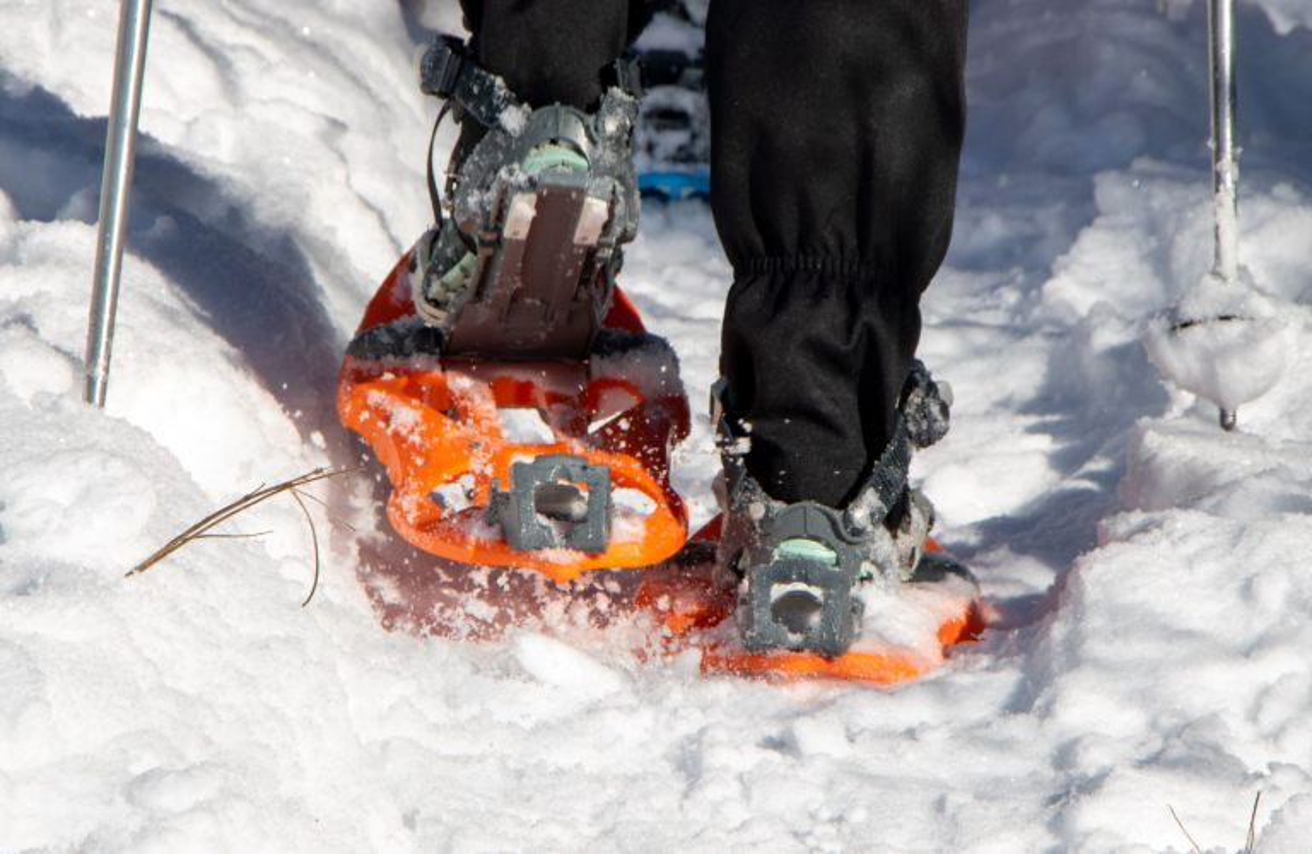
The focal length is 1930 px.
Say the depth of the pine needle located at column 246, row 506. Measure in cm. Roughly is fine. 98 cm.
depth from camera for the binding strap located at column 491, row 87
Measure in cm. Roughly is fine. 109 cm.
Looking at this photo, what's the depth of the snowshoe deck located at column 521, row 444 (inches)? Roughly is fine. 46 in.
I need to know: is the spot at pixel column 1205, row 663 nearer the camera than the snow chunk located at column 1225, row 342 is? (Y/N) Y.
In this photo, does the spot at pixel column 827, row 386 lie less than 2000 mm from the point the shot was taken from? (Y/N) Y.
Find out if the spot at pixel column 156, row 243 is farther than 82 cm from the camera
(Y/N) Y.
